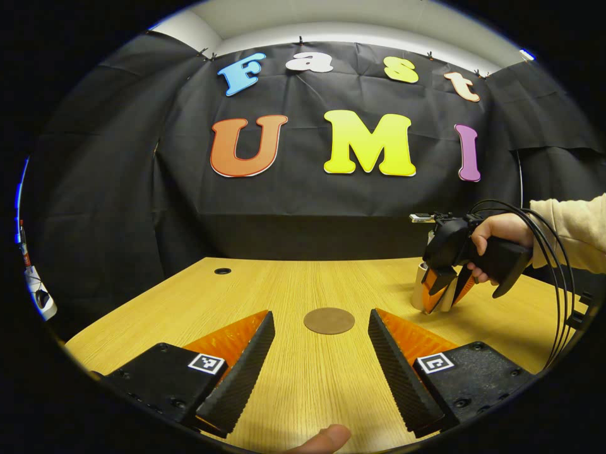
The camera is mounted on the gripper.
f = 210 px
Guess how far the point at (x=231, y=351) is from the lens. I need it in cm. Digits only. 8.7
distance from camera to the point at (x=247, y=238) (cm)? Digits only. 66.7
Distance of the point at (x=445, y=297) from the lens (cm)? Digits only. 27.0
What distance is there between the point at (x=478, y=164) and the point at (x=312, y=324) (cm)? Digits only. 93.5
